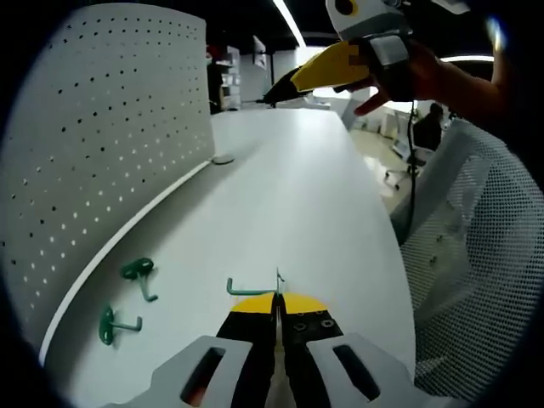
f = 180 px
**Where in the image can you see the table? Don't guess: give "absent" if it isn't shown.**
(297, 204)

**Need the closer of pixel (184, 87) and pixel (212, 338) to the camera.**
pixel (212, 338)

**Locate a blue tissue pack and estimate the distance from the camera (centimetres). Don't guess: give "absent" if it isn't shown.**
absent

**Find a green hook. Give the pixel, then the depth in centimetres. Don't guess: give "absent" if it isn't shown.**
(247, 292), 14.1 centimetres

